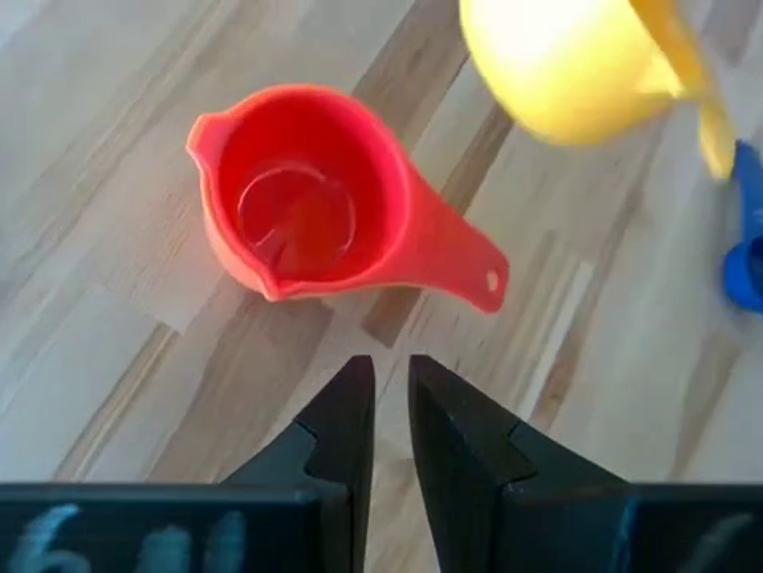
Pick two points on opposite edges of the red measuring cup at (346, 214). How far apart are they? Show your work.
Real size ≈ 7.9 cm
Edge pixels: (343, 291), (353, 98)
Size in the image = sqrt((353 - 343)^2 + (291 - 98)^2) = 193 px
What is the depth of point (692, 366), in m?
0.322
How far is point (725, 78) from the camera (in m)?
0.373
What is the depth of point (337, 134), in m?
0.223
